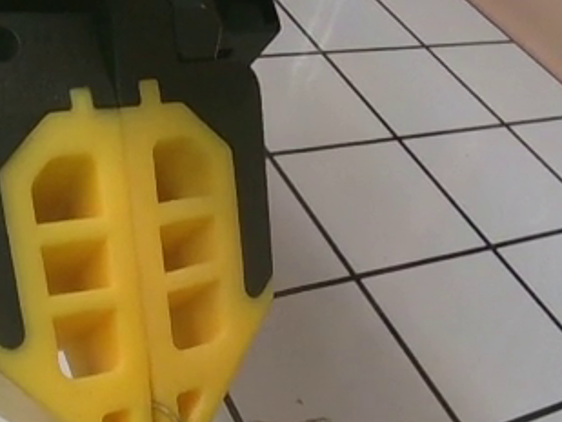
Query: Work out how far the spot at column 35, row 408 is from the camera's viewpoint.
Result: Approximately 0.102m.
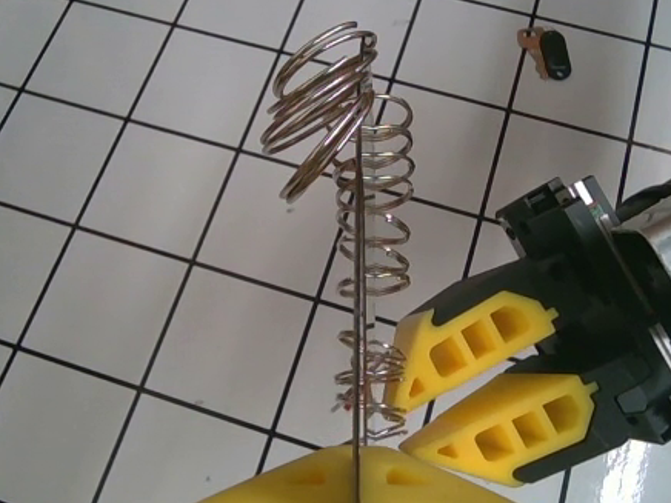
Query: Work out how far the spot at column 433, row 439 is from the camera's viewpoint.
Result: Approximately 0.199m.
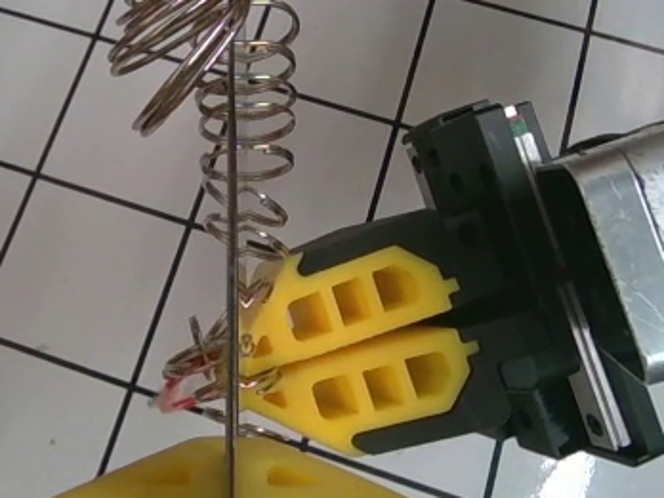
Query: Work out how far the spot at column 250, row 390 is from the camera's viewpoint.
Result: Approximately 0.195m.
